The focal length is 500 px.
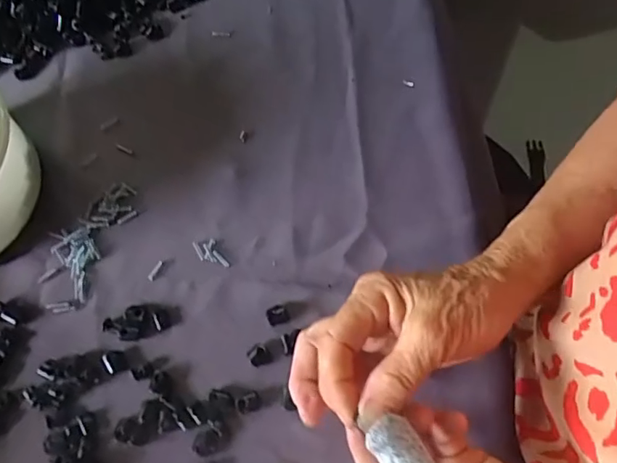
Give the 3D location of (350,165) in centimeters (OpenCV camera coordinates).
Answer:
(3.4, -5.3, 40.3)

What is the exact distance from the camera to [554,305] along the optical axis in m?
0.298

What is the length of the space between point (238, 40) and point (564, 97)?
99.0cm

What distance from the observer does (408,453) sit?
0.241 meters

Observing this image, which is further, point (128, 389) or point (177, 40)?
point (177, 40)

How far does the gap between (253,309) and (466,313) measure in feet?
0.519

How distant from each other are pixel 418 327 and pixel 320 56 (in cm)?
27.7

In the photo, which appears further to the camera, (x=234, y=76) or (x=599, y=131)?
(x=234, y=76)

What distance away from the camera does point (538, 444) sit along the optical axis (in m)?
0.300

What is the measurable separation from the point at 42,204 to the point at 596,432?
1.327 ft

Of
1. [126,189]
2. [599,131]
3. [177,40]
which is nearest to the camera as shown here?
[599,131]

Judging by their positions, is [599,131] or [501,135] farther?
[501,135]

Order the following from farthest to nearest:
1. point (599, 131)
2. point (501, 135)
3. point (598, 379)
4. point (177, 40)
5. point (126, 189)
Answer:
point (501, 135) → point (177, 40) → point (126, 189) → point (599, 131) → point (598, 379)

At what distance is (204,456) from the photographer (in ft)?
1.067

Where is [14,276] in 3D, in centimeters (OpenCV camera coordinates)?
(-22.3, 3.4, 38.0)

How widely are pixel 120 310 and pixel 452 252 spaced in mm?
245

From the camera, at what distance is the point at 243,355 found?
1.138ft

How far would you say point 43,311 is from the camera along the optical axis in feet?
1.212

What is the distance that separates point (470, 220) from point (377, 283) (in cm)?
12.9

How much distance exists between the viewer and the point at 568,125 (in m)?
1.223

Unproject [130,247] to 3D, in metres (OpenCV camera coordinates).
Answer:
(-0.136, 0.012, 0.385)

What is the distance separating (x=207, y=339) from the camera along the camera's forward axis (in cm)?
35.4

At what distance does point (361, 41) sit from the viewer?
0.446 metres
